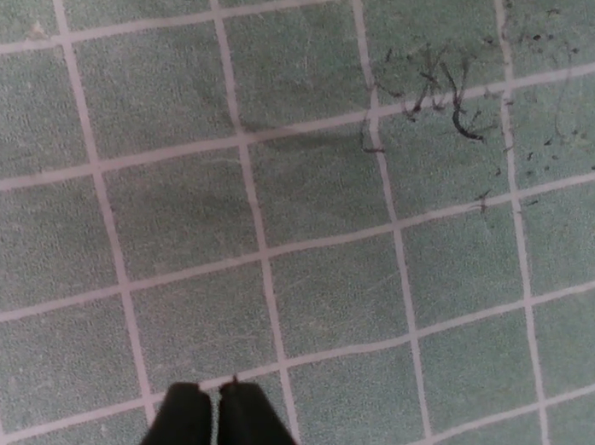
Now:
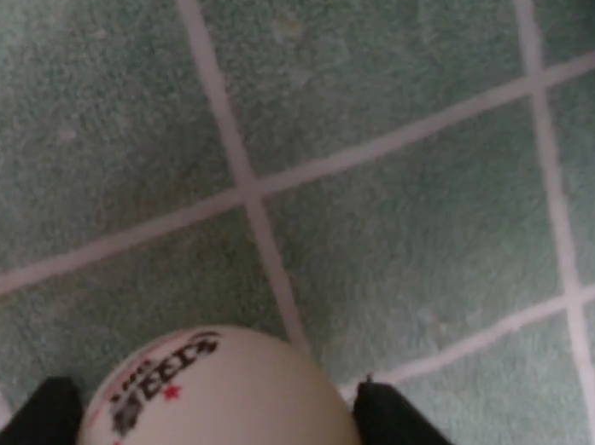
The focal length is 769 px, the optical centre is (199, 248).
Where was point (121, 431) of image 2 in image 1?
moved
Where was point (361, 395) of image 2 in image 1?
on the gripper
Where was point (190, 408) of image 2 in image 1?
out of view
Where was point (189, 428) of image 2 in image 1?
out of view
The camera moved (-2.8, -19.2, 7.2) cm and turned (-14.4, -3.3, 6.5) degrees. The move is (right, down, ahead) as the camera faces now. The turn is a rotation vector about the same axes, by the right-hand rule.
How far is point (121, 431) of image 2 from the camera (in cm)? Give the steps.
Match in image 1: it moved, so can't triangulate
Depth ≈ 9.2 cm
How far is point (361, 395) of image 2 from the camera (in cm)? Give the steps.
Match in image 1: it moves with the camera, so can't triangulate
Depth ≈ 10.9 cm
